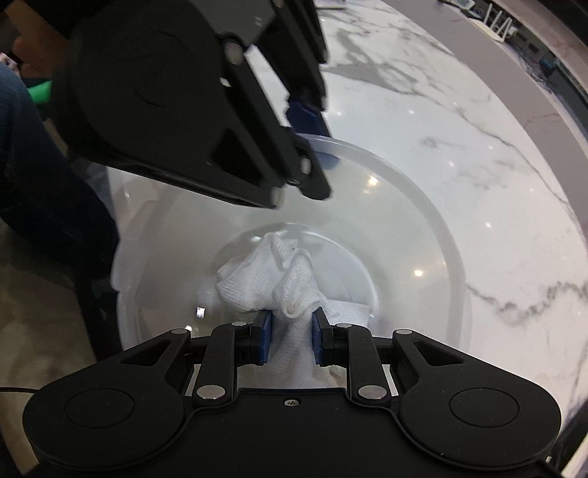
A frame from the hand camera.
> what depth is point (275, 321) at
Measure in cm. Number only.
12.6
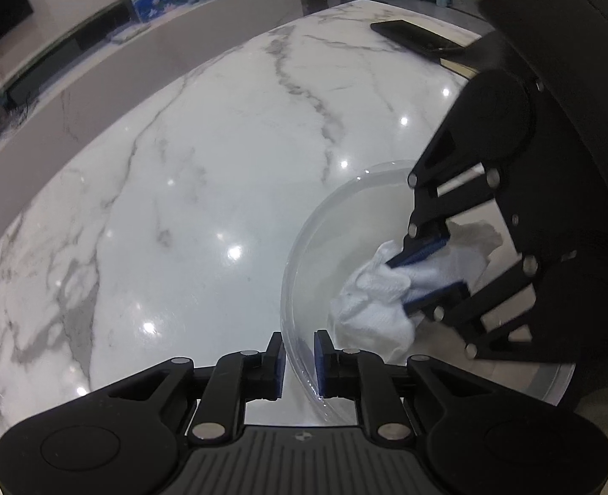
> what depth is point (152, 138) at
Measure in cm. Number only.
28.1
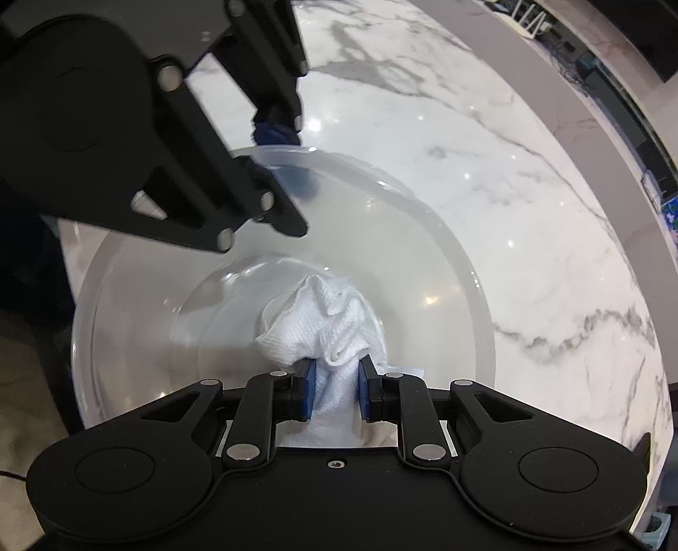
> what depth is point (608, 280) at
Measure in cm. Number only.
21.9
